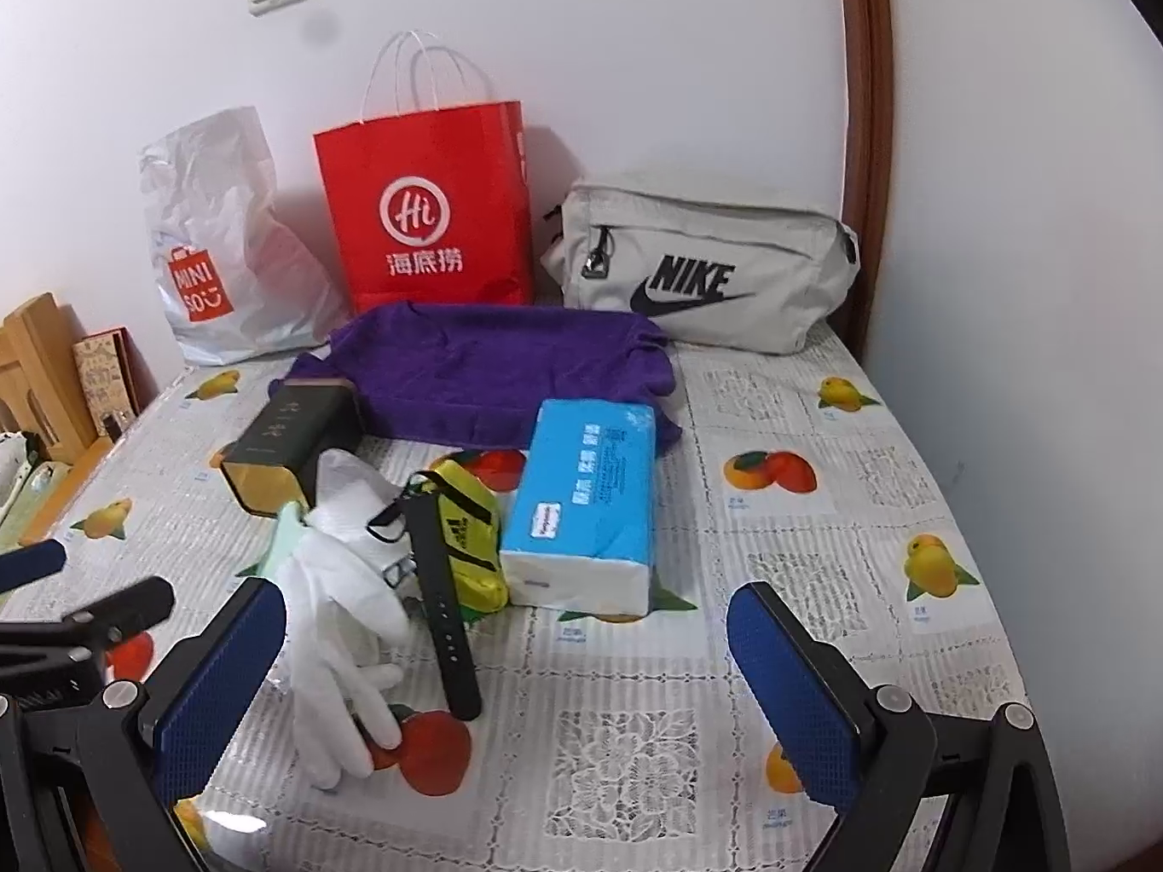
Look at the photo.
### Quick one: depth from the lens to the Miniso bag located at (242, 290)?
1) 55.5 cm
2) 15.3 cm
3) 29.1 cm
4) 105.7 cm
1) 55.5 cm

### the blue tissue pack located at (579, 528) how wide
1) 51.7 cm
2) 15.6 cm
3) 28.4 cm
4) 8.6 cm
4) 8.6 cm

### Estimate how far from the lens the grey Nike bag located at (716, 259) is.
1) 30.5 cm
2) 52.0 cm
2) 52.0 cm

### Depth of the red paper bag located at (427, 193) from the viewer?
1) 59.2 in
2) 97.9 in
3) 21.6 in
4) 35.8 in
3) 21.6 in

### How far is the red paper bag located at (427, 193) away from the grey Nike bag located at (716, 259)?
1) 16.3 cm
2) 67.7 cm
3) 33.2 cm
3) 33.2 cm

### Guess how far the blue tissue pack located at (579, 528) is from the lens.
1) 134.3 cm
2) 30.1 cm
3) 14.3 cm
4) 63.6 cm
2) 30.1 cm

